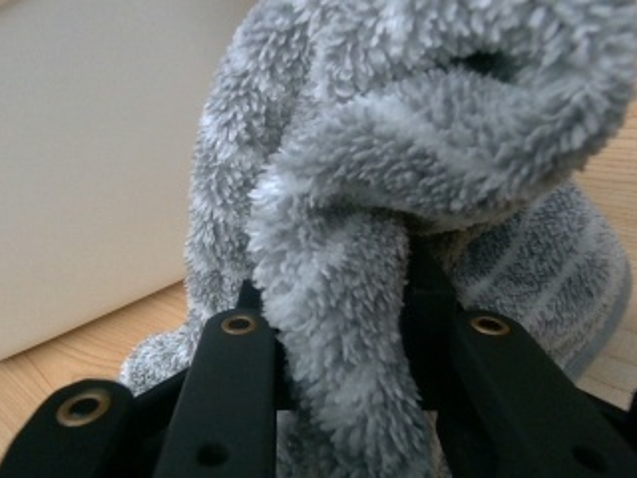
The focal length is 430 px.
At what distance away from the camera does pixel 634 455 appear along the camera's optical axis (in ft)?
0.161

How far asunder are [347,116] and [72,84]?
106 mm

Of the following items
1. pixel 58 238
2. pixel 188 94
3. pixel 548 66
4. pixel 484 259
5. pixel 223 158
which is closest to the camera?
pixel 548 66

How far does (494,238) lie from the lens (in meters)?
0.105

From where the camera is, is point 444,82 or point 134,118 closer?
point 444,82

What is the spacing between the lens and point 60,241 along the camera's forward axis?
0.187 m

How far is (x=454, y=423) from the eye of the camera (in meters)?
0.073

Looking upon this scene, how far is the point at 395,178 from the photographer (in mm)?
69

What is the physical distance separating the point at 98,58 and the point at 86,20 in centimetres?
1.2

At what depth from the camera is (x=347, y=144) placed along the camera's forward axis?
0.226ft

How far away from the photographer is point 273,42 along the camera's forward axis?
0.074 m

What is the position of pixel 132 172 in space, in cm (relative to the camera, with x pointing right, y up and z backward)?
(-7.5, 2.7, -17.1)

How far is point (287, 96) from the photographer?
3.04 inches

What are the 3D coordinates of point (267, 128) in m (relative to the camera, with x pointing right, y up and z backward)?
(-0.009, 0.020, -0.080)

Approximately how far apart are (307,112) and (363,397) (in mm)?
49

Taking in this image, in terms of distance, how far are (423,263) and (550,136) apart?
0.032m

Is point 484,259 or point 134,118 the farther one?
point 134,118
